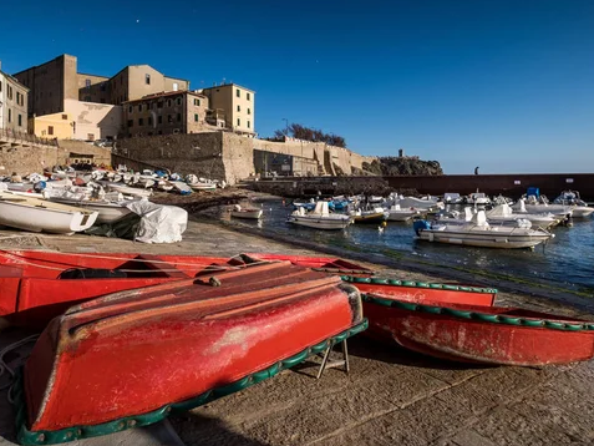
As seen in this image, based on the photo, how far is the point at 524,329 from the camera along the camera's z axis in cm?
373

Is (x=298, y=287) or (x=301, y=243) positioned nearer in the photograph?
(x=298, y=287)

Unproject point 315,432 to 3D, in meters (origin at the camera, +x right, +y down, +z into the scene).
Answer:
(0.13, 1.45, 2.79)

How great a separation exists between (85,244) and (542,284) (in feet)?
38.9

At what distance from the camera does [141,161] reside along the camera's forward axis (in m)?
47.8

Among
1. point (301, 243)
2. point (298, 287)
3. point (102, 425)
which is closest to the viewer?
point (102, 425)

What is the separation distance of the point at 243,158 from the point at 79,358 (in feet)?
157

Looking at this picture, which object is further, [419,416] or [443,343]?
[443,343]

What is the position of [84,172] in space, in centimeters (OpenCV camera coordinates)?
(-1943, -461, 3598)

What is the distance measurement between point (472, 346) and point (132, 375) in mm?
2957

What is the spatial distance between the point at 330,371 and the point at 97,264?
347 centimetres

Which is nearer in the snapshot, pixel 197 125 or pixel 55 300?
pixel 55 300

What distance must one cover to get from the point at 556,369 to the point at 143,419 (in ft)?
12.8

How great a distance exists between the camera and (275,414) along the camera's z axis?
2.98 metres

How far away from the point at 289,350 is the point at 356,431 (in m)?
0.74

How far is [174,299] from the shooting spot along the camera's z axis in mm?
3109

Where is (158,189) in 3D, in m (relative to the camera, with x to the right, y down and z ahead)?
(-12.02, -2.88, 34.35)

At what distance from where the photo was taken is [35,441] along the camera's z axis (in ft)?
7.68

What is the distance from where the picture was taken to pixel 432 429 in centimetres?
292

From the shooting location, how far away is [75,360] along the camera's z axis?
2.42m

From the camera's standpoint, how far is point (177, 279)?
4.14 m

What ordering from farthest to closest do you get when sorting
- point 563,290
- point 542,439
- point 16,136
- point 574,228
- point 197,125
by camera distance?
point 197,125 > point 16,136 > point 574,228 > point 563,290 > point 542,439

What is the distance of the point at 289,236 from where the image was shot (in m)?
19.1
